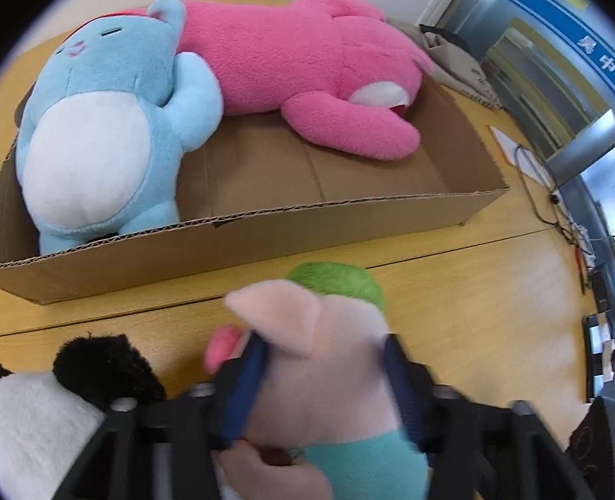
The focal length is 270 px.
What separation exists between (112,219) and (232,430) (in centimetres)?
14.0

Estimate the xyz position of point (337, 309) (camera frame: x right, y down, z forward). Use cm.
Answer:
(1.3, 2.5, 11.5)

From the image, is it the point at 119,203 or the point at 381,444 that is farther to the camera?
the point at 119,203

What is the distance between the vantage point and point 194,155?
221mm

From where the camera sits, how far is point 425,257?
0.830 feet

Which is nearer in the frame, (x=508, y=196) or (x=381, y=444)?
(x=381, y=444)

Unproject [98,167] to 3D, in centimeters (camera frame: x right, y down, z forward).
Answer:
(-11.6, -4.7, 11.3)

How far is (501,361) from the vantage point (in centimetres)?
22.7

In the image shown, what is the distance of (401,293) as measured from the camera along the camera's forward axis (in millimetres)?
230

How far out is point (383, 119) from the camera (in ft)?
0.755

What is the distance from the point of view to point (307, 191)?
0.770ft

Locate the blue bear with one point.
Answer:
(103, 135)

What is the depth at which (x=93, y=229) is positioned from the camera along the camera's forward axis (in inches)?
5.20

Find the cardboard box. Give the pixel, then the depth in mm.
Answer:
(251, 242), 162 mm

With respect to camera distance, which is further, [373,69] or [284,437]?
[373,69]

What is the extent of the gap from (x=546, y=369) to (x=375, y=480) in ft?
1.146

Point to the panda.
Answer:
(33, 437)

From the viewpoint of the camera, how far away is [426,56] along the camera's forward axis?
0.230m

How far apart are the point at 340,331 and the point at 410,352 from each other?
0.440 feet

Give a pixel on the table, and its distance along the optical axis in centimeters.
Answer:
(477,295), 25.3 centimeters

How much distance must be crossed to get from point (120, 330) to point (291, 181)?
0.608 feet
